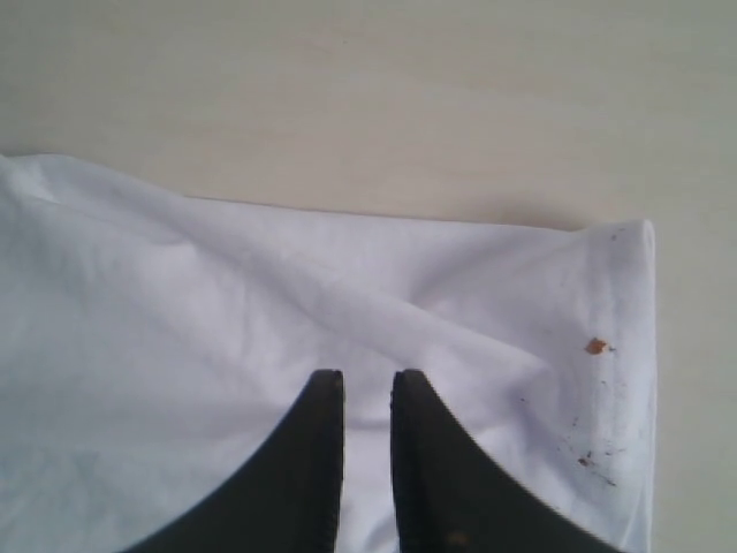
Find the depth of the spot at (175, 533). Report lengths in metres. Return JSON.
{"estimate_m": 0.063}
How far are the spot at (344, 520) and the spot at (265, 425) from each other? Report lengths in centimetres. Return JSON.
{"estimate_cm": 5.4}
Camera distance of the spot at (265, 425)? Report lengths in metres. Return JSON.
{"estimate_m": 0.261}
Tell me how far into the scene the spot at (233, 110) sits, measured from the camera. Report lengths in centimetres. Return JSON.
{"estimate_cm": 29.5}
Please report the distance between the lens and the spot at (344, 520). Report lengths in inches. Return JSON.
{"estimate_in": 9.8}
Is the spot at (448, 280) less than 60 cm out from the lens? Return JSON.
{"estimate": true}
